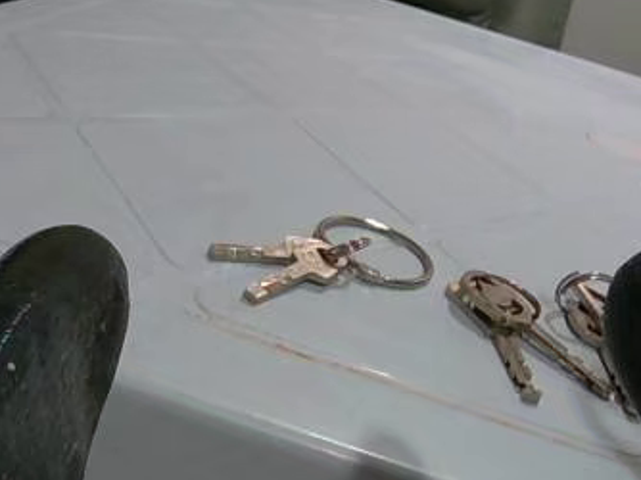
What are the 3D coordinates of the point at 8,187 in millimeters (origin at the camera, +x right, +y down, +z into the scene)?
(-96, -16, 240)

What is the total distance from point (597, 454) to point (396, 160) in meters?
0.201

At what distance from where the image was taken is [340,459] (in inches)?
7.14

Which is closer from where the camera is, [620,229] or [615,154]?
[620,229]

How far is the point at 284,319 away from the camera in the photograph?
0.220 meters

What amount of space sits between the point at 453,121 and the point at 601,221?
0.126m

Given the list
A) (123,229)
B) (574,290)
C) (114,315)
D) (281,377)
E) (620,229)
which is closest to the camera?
(114,315)

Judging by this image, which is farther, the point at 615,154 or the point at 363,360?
the point at 615,154

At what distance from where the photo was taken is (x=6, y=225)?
21.9 centimetres

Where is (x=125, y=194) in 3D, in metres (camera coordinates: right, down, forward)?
(-0.064, -0.015, 0.257)

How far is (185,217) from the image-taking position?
25.6cm

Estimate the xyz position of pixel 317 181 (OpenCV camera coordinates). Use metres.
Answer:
(-0.001, -0.024, 0.320)

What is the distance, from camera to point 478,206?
0.351 meters

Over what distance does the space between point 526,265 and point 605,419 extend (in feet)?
0.289

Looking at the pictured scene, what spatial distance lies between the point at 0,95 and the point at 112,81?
2.48 inches

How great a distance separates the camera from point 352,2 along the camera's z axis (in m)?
0.755

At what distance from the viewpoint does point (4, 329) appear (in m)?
0.071

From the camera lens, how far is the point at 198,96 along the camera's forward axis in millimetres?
376

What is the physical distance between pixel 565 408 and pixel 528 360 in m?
0.023

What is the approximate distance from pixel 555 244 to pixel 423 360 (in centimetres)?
13.6

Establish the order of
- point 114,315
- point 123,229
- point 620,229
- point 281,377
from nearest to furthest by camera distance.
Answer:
1. point 114,315
2. point 281,377
3. point 123,229
4. point 620,229

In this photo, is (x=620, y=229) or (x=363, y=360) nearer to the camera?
(x=363, y=360)

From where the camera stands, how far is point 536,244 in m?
0.327
